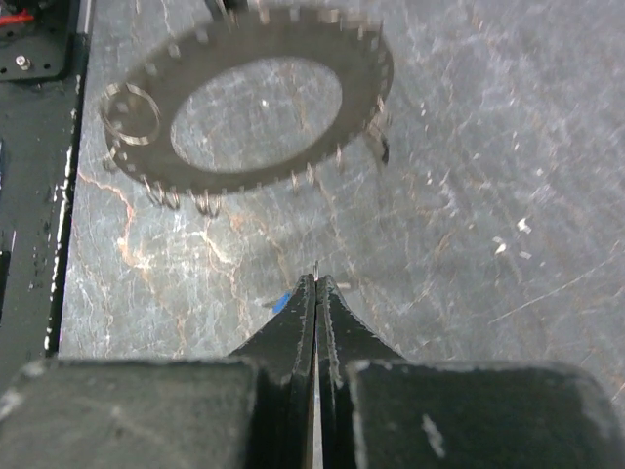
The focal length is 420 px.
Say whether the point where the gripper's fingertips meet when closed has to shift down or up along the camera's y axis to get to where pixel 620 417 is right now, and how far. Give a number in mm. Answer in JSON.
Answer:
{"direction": "down", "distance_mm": 101}

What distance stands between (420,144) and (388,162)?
0.031 metres

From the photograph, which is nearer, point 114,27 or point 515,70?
point 515,70

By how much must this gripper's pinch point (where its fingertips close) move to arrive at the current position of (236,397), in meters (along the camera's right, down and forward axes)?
(-0.007, -0.005, -0.117)

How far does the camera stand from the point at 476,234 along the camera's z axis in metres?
0.309

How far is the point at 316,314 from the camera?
10.6 cm

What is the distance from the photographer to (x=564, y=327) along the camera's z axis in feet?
0.936

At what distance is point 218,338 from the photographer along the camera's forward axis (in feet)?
0.996

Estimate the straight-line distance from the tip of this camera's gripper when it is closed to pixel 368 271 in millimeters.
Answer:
164

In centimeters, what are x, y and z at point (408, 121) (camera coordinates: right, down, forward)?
(7.8, -9.1, 34.1)

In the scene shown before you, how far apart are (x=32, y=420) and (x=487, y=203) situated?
32.5 cm

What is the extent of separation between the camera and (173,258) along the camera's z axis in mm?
324

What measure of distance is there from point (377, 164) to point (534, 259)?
0.135 m

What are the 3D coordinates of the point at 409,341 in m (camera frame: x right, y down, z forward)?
(0.068, 0.074, 0.292)

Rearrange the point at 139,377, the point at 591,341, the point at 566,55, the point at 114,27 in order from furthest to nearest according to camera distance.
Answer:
1. the point at 114,27
2. the point at 566,55
3. the point at 591,341
4. the point at 139,377

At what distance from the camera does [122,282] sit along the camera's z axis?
1.056 feet

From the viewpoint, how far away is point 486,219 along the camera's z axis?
1.023ft

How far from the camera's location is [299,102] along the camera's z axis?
1.163ft

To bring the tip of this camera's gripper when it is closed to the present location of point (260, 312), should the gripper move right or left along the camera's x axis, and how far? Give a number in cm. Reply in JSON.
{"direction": "left", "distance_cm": 3.9}

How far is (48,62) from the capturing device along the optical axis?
377 millimetres

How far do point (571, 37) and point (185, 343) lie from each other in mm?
399

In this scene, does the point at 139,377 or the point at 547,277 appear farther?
the point at 547,277

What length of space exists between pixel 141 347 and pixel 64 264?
0.094 meters

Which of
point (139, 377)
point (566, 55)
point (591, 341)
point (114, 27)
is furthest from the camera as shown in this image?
point (114, 27)

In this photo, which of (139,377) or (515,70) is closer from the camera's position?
(139,377)

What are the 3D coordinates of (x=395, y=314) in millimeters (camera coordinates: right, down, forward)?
(59, 56, 298)

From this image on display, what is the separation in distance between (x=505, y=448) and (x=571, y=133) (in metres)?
0.365
